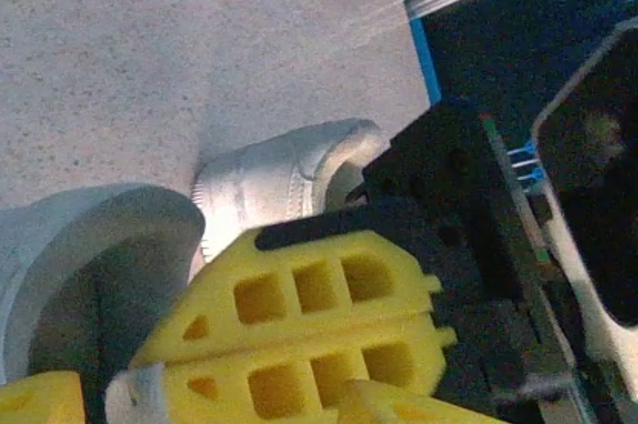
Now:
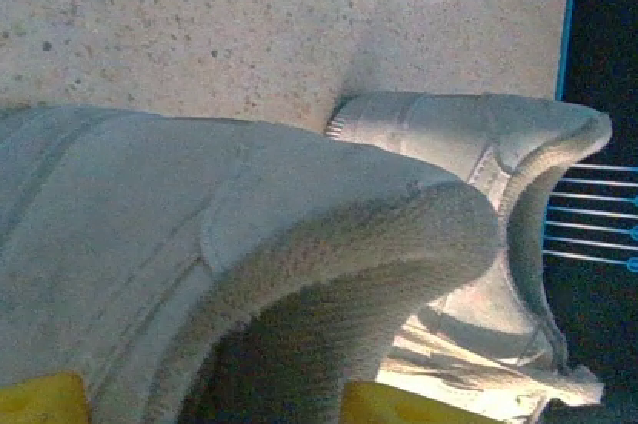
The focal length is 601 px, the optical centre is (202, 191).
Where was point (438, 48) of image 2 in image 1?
[284, 106]
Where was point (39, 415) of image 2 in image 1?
on the gripper
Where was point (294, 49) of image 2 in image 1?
[144, 143]
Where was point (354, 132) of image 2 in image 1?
[211, 187]
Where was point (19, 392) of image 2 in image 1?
on the gripper
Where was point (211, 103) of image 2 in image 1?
hidden
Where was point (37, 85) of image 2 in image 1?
out of view
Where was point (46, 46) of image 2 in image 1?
out of view
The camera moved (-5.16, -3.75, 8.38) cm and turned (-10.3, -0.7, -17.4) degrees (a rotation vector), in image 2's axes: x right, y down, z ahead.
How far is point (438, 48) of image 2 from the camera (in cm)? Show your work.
Same point in image 1: (284, 106)
Lens distortion: small
Corrected for the turn = (284, 106) rotated by (10.3, 0.7, 17.4) degrees = (334, 24)
Parallax in x = 334 - 438 = -104 px
Pixels from centre = 334 - 202 = 132 px
Depth = (focal length * move right - pixels from centre * move ahead) / parallax = (601 * (-5.16) - 132 * 8.38) / (-104) = (-3101.16 - 1106.16) / (-104) = -4207.32 / (-104) = 40.5 cm
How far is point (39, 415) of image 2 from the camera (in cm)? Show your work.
Same point in image 1: it moves with the camera, so can't triangulate
Estimated depth ~ 7.5 cm
